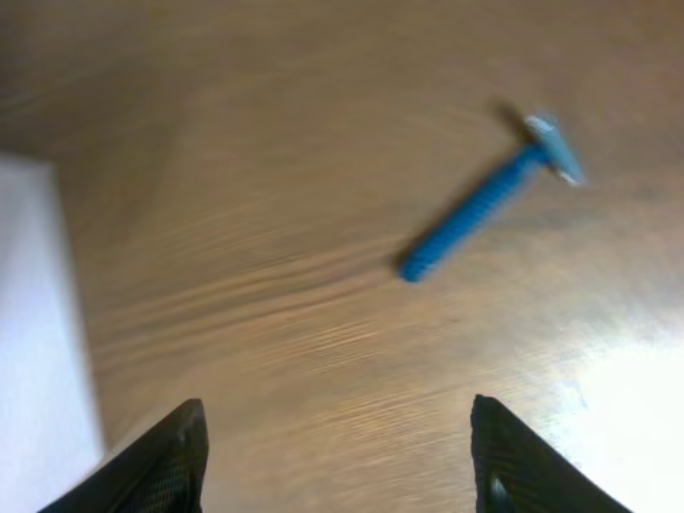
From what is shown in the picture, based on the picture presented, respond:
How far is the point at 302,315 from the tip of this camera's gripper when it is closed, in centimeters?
18.6

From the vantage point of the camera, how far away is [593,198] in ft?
0.87

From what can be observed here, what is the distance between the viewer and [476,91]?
0.26 m

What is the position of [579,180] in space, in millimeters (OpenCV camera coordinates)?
(134, -43, 263)

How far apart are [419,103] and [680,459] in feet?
0.83

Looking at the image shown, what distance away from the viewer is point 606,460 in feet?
0.90

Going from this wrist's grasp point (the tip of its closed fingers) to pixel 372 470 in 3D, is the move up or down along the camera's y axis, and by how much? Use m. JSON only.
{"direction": "down", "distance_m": 0.097}

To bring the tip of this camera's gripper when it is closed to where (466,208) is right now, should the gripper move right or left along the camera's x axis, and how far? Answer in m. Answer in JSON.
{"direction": "right", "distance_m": 0.074}

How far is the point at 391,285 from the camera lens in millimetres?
275

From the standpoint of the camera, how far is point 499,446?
0.256ft

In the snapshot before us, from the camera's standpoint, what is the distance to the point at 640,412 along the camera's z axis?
27.0 cm

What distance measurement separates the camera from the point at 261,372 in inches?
11.19

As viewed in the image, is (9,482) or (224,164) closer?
(9,482)

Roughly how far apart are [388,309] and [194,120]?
0.536 feet

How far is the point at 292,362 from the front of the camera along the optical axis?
0.926 feet

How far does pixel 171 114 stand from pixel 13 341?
0.15m

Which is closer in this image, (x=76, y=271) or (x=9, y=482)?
(x=9, y=482)

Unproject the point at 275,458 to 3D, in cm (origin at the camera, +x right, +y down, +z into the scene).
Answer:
(-4.1, 12.6, 28.7)

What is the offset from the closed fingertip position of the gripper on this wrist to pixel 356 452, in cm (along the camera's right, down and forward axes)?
(1.2, 8.5, 18.8)

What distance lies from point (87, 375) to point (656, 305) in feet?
1.13

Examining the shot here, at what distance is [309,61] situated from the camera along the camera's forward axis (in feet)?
0.89

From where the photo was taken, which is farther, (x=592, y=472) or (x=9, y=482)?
(x=592, y=472)

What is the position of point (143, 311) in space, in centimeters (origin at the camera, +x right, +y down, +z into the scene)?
(-12.5, 3.5, 28.7)

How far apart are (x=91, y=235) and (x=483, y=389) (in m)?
0.26

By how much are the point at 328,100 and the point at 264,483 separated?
239 mm
